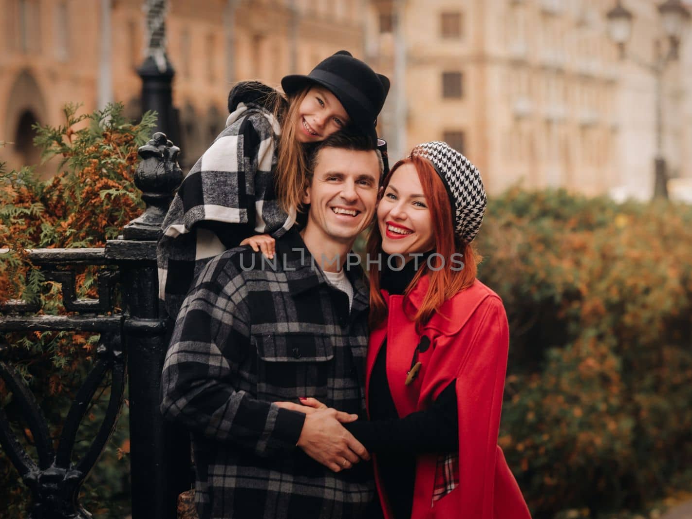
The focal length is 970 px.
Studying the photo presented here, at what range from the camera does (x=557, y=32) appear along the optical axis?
64067 millimetres

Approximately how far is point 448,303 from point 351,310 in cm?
32

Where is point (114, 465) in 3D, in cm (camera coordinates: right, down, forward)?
(-125, 111, 526)

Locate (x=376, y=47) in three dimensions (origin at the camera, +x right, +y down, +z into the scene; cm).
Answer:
(172, -1186, 5449)

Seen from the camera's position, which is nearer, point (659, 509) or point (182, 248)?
point (182, 248)

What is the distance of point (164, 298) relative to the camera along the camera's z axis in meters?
3.27

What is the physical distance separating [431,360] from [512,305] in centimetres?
361

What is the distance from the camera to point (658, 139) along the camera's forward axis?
19.0 m

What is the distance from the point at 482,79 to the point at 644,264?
51.8 metres

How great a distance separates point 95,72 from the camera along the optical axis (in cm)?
3127

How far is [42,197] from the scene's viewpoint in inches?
148

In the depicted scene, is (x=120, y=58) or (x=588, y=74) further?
(x=588, y=74)

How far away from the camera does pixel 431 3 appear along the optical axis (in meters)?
59.6

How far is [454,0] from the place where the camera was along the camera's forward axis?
5888 centimetres

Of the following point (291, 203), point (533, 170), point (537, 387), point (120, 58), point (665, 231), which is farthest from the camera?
point (533, 170)

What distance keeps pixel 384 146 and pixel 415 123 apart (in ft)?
184

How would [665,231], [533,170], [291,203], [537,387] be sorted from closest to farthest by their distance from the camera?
1. [291,203]
2. [537,387]
3. [665,231]
4. [533,170]

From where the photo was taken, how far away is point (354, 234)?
3.20 meters

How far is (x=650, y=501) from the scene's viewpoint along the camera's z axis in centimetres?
758

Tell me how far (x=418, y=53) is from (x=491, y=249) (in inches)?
2136

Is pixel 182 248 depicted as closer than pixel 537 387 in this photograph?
Yes

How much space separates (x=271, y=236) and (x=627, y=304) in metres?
4.78

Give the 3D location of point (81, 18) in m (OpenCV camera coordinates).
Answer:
(-8.29, -7.53, 30.52)
